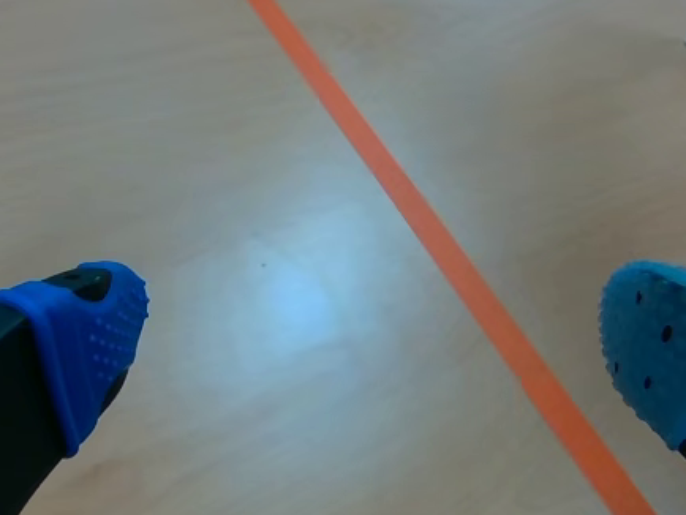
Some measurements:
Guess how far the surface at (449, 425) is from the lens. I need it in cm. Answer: Depth: 29.9 cm.
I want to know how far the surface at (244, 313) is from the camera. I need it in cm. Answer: Approximately 31.3 cm.
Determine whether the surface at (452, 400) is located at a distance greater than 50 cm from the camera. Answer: no
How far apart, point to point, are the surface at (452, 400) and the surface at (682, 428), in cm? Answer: It comes to 21.7 cm.
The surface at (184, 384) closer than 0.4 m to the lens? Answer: yes
